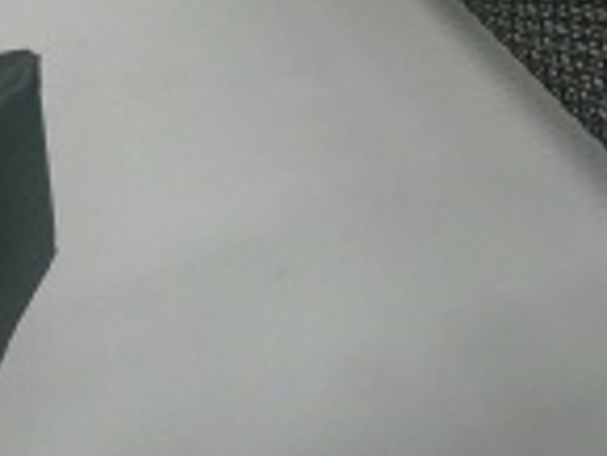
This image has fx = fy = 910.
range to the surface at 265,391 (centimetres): 15.6
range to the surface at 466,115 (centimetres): 20.4
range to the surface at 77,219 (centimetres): 18.1
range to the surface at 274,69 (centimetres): 21.4
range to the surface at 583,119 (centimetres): 19.8
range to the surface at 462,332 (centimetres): 16.4
